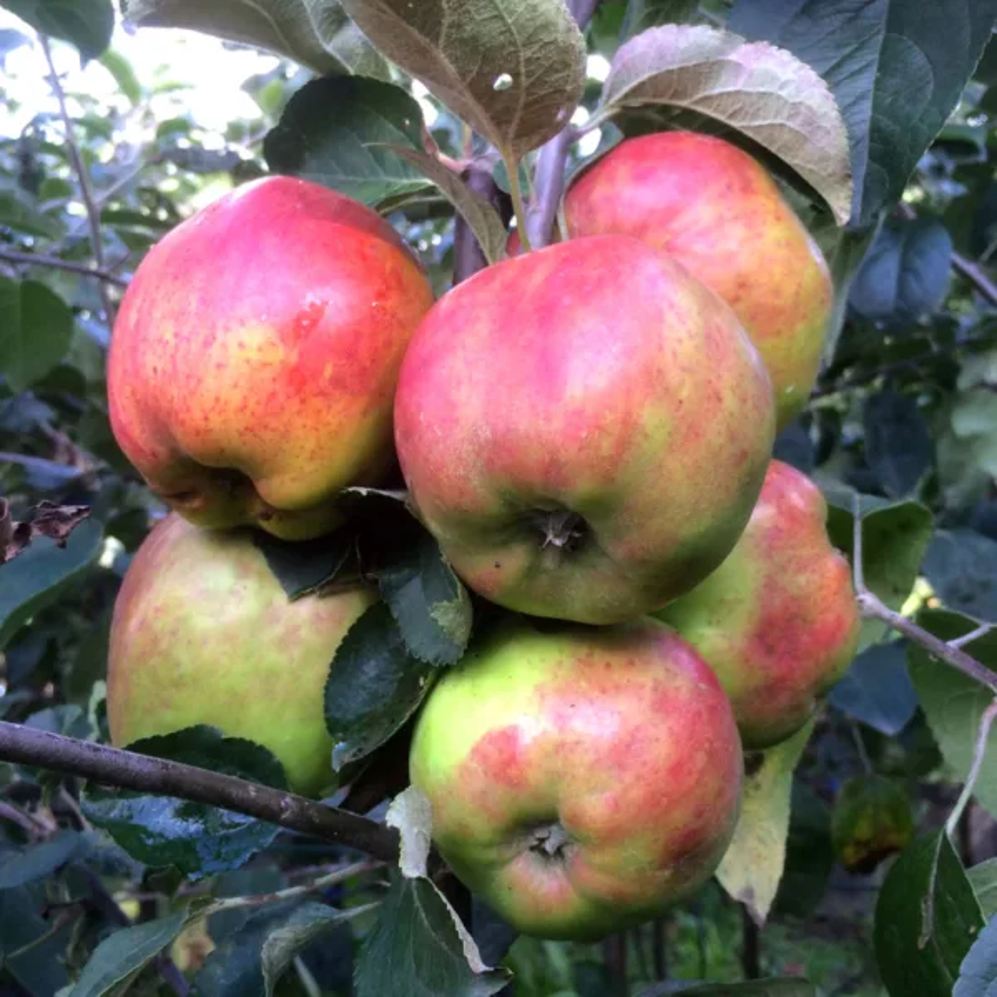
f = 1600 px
What's the z-distance of the point at (x=331, y=383) from the camera in mm? Spell it out.
Three hundred thirty-two millimetres.
How far do you reckon the green leaf near (x=738, y=98) is from the brown branch near (x=78, y=176) in mm? Spell it out.
Three hundred three millimetres.
Report the depth value at the ripe apple near (x=582, y=429). Use mm. Spell it out.
Two hundred ninety-six millimetres.
If I'm looking through this camera, how far away is the brown branch near (x=78, y=176) in mm? Spell it out.
Five hundred eighty-three millimetres.
Which of the point at (x=731, y=461) and the green leaf near (x=738, y=98) is the camera farther from?
The green leaf near (x=738, y=98).
what is distance of the point at (x=431, y=24) to the camera
Use mm. Spell it out.
Three hundred seven millimetres.
How much distance separates the camera from the point at (x=530, y=24) in mm? Spell it out.
Three hundred twelve millimetres.
